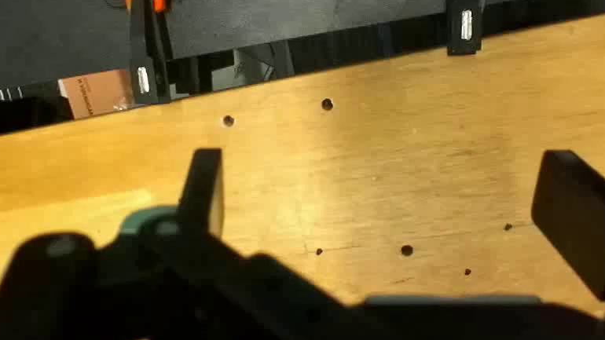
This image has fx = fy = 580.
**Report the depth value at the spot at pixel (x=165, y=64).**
0.48 metres

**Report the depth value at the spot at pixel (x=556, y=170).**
0.15 metres

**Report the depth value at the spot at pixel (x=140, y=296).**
0.11 metres

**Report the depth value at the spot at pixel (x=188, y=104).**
0.48 metres

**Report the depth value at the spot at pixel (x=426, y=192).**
0.46 metres

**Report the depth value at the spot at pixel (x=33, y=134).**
0.51 metres

